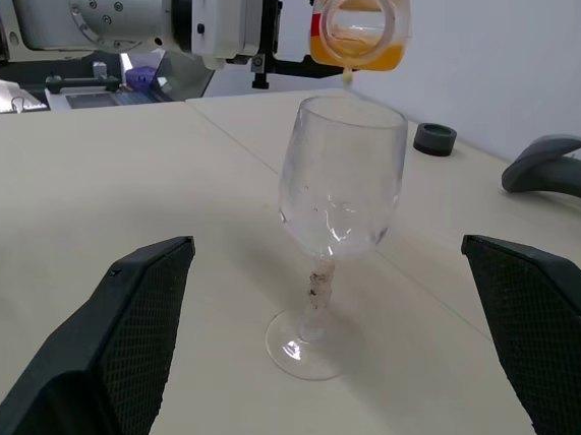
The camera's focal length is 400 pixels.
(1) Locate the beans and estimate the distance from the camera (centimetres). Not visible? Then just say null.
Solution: null
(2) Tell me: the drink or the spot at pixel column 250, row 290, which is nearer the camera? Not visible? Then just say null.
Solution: the drink
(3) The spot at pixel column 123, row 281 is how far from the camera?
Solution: Roughly 7.2 centimeters from the viewpoint.
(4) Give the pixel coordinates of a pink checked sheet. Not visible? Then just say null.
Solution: null
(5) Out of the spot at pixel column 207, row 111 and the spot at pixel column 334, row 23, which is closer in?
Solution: The nearer one is the spot at pixel column 334, row 23.
